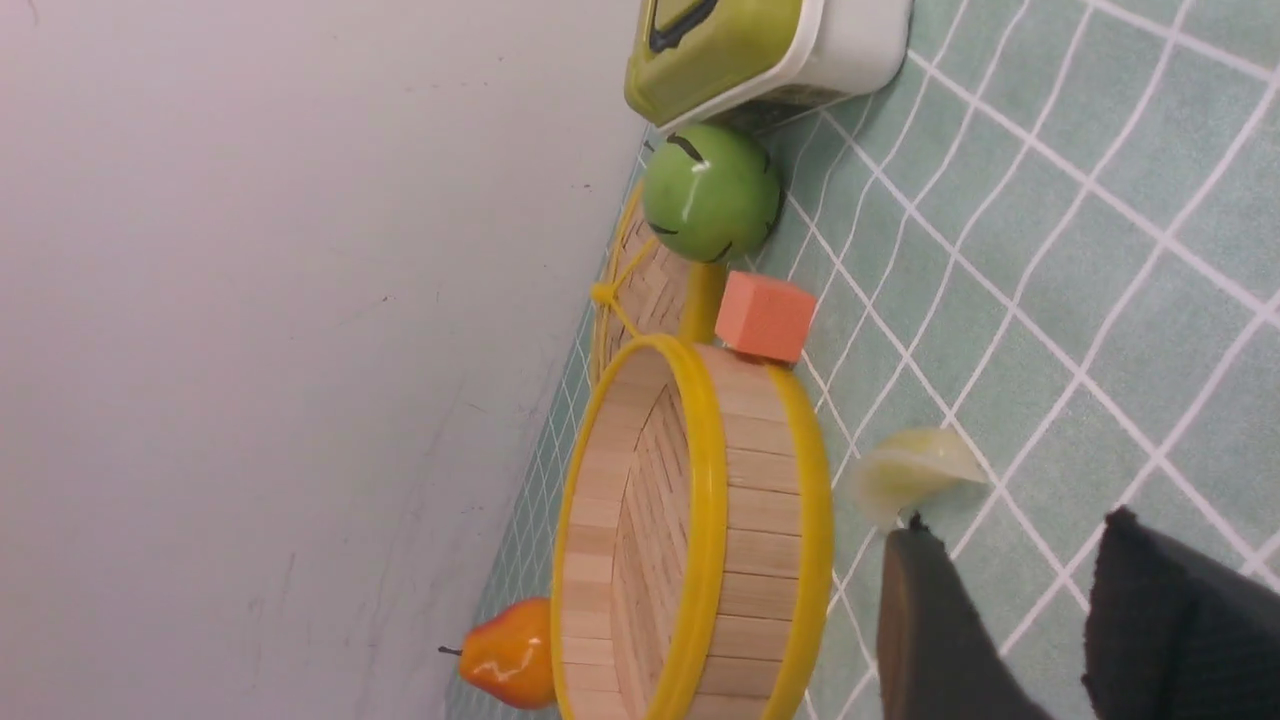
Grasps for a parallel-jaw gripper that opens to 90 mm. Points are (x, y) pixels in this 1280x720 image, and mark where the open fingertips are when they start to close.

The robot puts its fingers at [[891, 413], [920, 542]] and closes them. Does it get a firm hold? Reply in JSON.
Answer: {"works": true}

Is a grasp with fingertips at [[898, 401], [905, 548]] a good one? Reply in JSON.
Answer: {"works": true}

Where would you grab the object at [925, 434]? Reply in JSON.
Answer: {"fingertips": [[903, 419], [916, 521]]}

